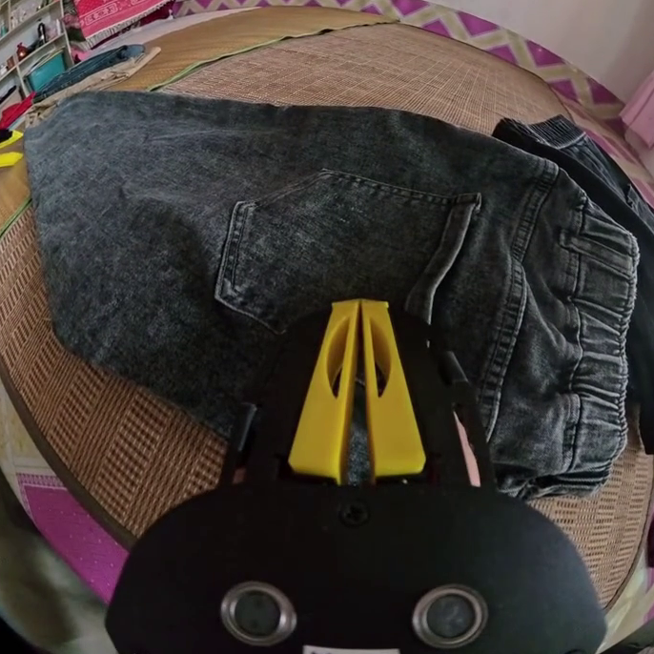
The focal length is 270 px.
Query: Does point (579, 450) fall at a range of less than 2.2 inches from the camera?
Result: No.
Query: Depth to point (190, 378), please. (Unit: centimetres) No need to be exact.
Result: 17 centimetres from the camera.
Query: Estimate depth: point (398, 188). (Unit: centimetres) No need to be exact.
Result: It's roughly 21 centimetres from the lens.
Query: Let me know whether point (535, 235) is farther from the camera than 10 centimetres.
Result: Yes.
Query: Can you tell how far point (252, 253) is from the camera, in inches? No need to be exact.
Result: Its depth is about 8 inches.
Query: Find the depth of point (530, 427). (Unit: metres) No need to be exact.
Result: Depth: 0.13 metres.
